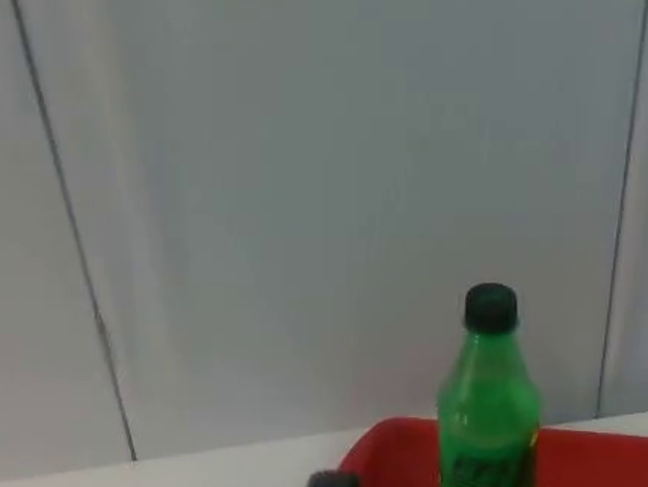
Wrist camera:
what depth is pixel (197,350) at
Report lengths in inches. 27.5
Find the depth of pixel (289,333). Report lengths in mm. 703
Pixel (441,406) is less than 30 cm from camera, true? no
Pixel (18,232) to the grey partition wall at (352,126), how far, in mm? 230
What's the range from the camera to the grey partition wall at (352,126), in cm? 61.7
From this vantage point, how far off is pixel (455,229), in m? 0.672
